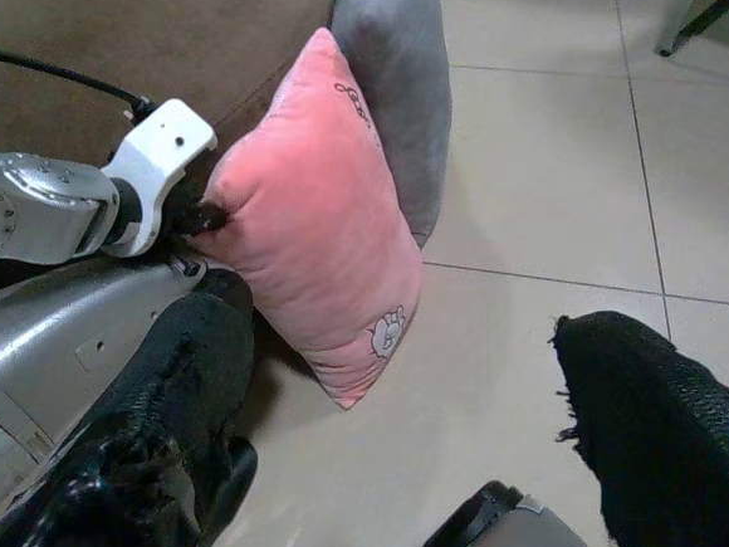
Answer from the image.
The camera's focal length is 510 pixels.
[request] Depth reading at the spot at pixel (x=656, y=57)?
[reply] 1.096 metres
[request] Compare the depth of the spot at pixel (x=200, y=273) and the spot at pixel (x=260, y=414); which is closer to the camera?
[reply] the spot at pixel (x=200, y=273)
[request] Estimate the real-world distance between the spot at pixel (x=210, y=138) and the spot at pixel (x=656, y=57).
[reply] 1.098 metres
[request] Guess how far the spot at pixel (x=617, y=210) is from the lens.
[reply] 0.856 metres
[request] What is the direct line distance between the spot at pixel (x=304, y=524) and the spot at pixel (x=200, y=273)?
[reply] 0.367 metres
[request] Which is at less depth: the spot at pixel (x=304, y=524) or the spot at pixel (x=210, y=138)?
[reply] the spot at pixel (x=210, y=138)
